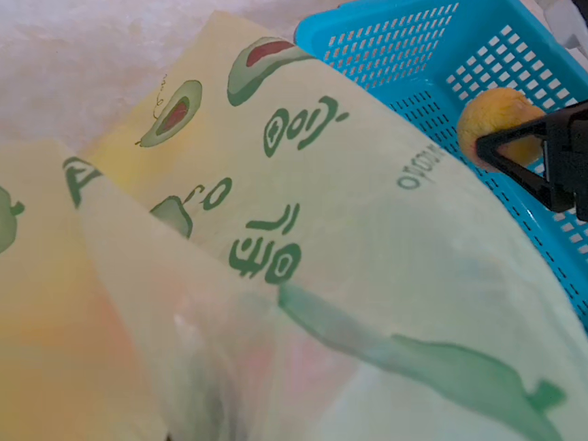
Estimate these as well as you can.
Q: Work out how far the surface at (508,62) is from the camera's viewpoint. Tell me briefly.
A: Around 19 inches.
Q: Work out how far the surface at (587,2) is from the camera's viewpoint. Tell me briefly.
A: Around 13 inches.
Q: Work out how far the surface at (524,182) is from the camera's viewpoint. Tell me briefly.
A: Around 15 inches.
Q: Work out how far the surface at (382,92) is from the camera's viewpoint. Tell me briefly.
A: Around 20 inches.
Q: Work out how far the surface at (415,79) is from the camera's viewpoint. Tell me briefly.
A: Around 21 inches.
